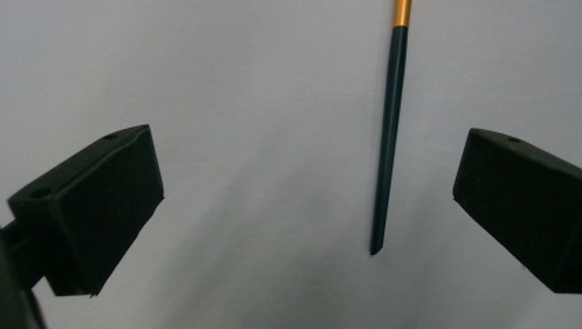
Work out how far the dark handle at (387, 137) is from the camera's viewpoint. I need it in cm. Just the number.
14.3
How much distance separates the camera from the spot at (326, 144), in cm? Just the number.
14.6
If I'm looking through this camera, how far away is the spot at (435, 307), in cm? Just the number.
13.6
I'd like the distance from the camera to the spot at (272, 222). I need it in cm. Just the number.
14.3
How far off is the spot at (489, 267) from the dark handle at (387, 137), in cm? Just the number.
7.6
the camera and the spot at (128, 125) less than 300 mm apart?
yes
